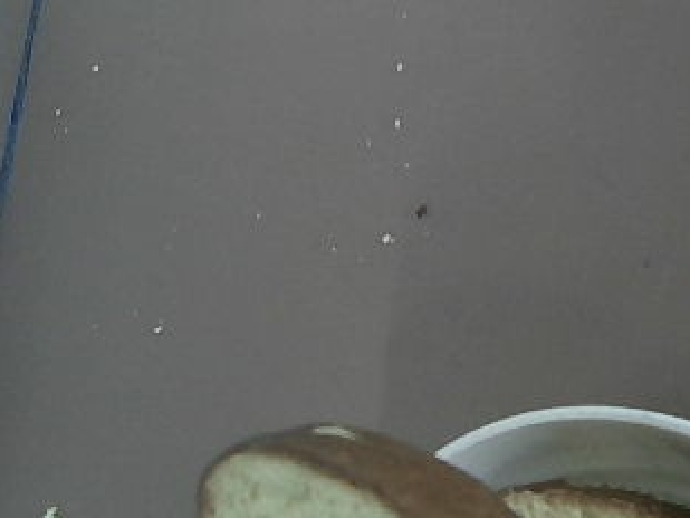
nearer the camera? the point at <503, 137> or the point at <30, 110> The point at <503, 137>
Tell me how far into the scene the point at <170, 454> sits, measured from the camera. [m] 0.402 meters
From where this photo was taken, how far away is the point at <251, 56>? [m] 0.401 meters
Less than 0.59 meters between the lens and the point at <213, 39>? Yes
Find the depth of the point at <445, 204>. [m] 0.318 meters
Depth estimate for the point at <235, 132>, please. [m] 0.401 meters
